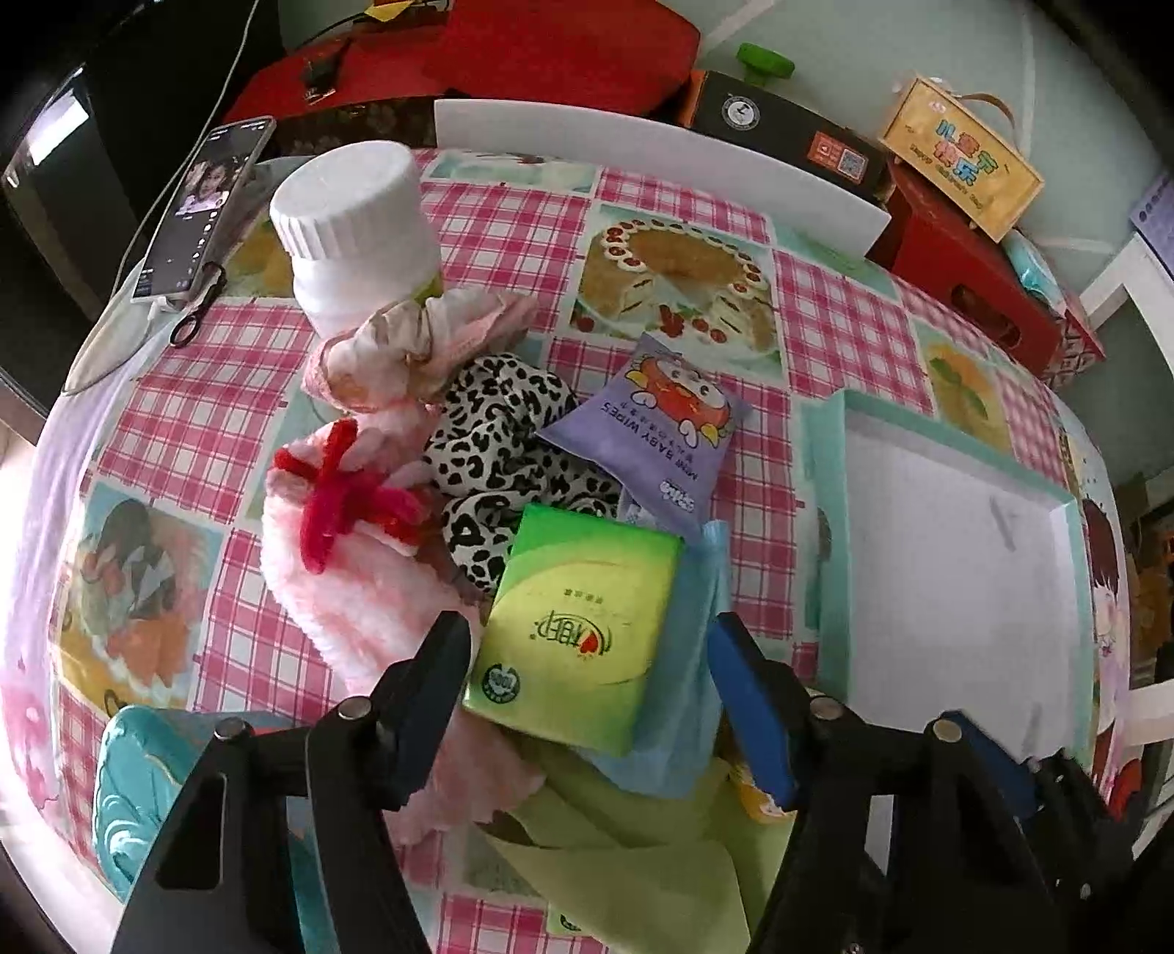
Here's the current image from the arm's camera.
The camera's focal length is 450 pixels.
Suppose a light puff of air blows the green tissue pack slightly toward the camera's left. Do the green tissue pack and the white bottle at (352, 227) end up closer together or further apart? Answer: closer together
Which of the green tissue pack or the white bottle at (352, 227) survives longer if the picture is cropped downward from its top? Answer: the green tissue pack
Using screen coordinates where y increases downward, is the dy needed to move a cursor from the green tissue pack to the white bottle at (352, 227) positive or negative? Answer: negative
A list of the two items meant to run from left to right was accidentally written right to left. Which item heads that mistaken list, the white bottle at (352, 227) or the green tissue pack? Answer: the green tissue pack
